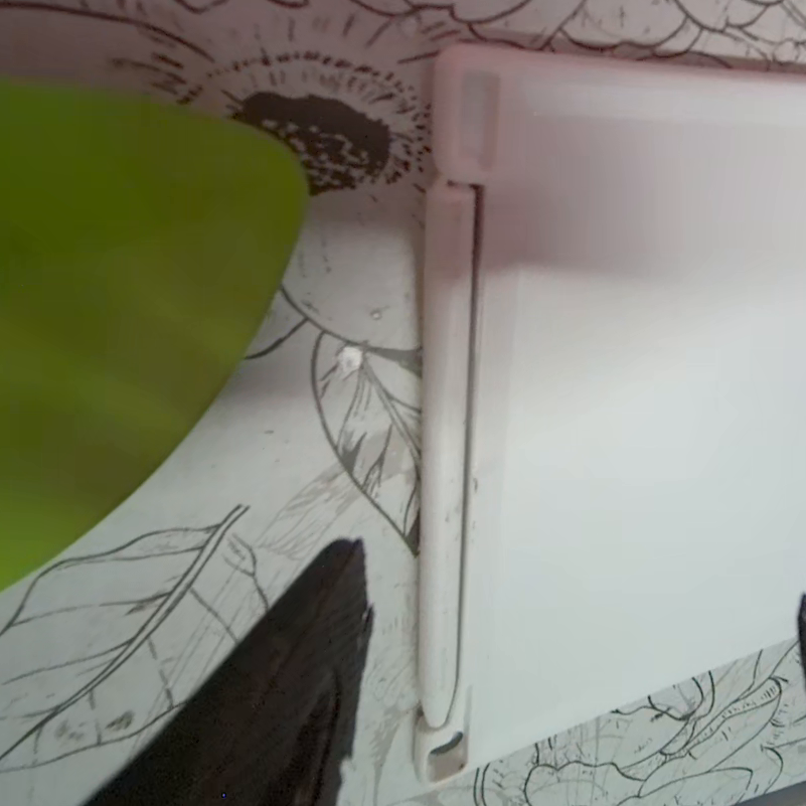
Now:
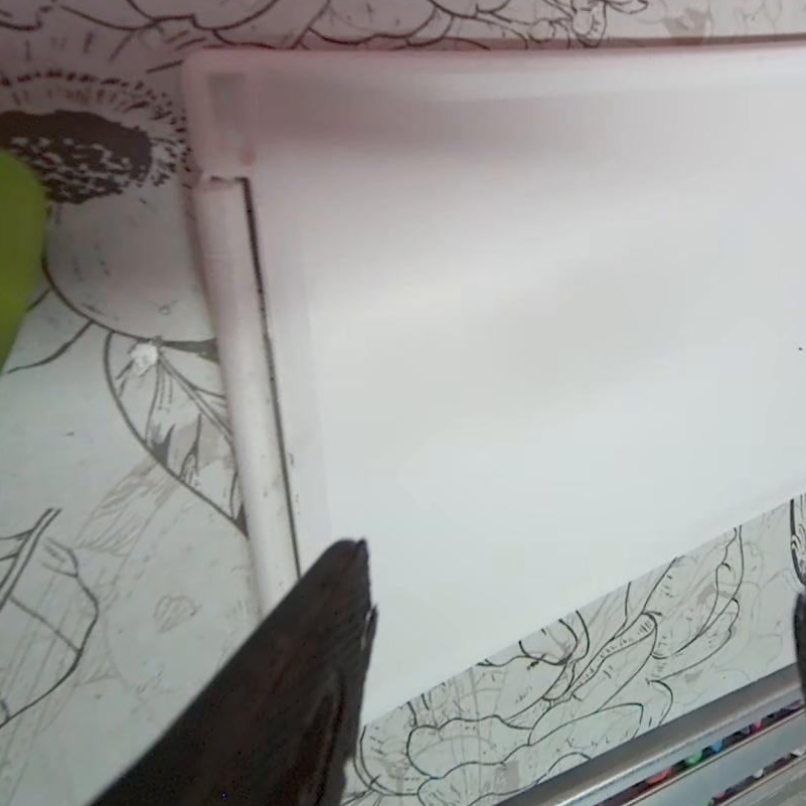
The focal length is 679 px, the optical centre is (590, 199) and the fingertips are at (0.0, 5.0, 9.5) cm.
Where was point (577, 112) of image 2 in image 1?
out of view
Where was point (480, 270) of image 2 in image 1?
[686, 304]
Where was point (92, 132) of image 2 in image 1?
[337, 121]
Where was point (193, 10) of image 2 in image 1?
[453, 0]
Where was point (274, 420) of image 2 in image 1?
[465, 441]
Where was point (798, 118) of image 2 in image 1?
out of view
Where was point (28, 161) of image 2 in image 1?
[284, 145]
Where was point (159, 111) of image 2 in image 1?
[404, 105]
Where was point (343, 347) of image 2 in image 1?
[541, 371]
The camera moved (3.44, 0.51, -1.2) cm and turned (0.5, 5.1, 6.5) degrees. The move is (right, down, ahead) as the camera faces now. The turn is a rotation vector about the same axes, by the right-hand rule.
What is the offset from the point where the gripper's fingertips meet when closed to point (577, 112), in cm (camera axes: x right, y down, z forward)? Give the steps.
Match in image 1: out of view, so can't triangulate
Depth by eye ≈ 15.9 cm
Right of the camera = (x − centre x) × depth ÷ focal length = (577 − 590) × 15.9 ÷ 679 = -0.3 cm
Down from the camera = (y − centre y) × depth ÷ focal length = (112 − 199) × 15.9 ÷ 679 = -2.0 cm
Offset = (right, down, depth) − fingertips = (-0.3, -2.0, 15.9) − (0.0, 5.0, 9.5) = (-0.3, -7.0, 6.4) cm
Between the fingers? no
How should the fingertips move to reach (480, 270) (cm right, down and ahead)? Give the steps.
Match in image 1: (686, 304)
Lens distortion: small
Corrected for the turn = (686, 304) rotated by (-0.5, -5.1, -6.5) degrees = (637, 301)
Disparity in x = 637 − 480 = 157 px
Pixels from centre = 637 − 590 = 47 px
Depth = (focal length × move right − pixels from centre × move ahead) ÷ disparity = (679 × 3.44 − 47 × (-1.2)) ÷ 157 = (2335.76 − (-56.4)) ÷ 157 = 2392.16 ÷ 157 = 15.2 cm
Right of the camera = (x − centre x) × depth ÷ focal length = (480 − 590) × 15.2 ÷ 679 = -2.5 cm
Down from the camera = (y − centre y) × depth ÷ focal length = (270 − 199) × 15.2 ÷ 679 = 1.6 cm
Offset = (right, down, depth) − fingertips = (-2.5, 1.6, 15.2) − (0.0, 5.0, 9.5) = (-2.5, -3.4, 5.7) cm
Between the fingers? no
